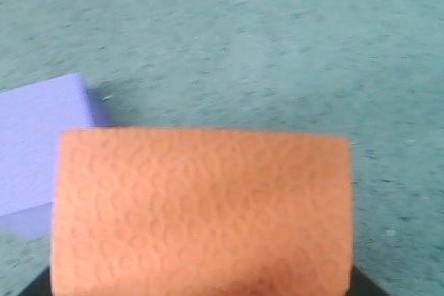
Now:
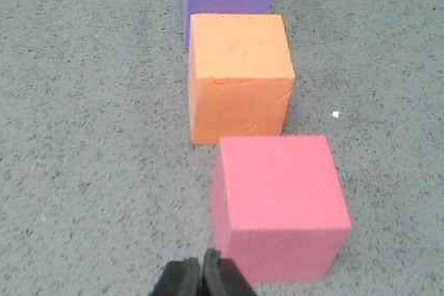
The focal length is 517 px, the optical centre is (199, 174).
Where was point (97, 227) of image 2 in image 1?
out of view
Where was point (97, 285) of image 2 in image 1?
out of view
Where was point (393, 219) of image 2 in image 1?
out of view
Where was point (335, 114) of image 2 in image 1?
out of view
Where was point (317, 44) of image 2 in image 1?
hidden
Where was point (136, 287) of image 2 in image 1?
out of view
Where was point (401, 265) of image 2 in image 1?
out of view
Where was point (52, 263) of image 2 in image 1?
out of view
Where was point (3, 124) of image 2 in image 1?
out of view
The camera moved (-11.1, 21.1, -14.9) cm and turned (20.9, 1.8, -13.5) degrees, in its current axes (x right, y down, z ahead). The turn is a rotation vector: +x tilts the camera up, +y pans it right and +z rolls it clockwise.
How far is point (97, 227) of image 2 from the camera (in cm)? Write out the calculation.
Match in image 1: out of view, so can't triangulate
Estimated depth ≈ 31.1 cm
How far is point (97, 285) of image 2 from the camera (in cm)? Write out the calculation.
Match in image 1: out of view, so can't triangulate
Estimated depth ≈ 29.0 cm
